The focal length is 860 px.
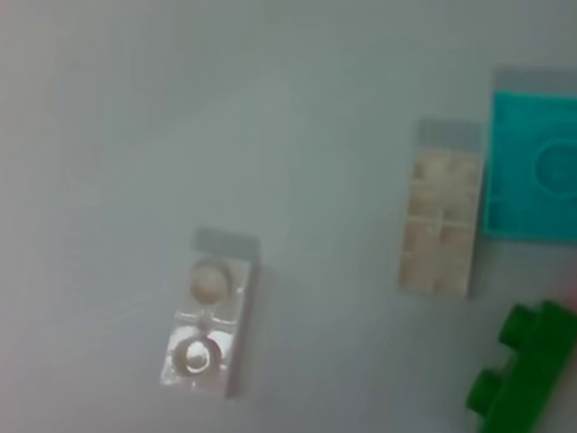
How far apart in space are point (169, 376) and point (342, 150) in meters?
0.06

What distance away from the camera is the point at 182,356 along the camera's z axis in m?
0.19

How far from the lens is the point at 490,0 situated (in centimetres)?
19.6

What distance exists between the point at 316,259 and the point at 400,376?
32 mm

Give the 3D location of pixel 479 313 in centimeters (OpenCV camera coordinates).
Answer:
(4.2, 2.1, 19.0)

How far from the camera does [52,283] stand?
0.21 meters

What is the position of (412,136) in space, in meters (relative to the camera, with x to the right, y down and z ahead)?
(0.028, -0.018, 0.196)

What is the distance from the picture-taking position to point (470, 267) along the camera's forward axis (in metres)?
0.18

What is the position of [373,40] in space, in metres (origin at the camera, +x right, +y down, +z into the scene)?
(0.020, -0.041, 0.199)

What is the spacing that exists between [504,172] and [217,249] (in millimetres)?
67

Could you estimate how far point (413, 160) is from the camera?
0.608ft

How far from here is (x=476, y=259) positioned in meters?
0.19

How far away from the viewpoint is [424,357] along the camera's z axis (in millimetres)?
191

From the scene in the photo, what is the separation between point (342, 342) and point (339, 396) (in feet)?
0.04

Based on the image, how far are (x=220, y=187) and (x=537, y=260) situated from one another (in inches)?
2.90

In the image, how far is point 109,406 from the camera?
0.659ft

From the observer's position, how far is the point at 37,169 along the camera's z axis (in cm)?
20.9

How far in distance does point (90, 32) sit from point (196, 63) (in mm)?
27
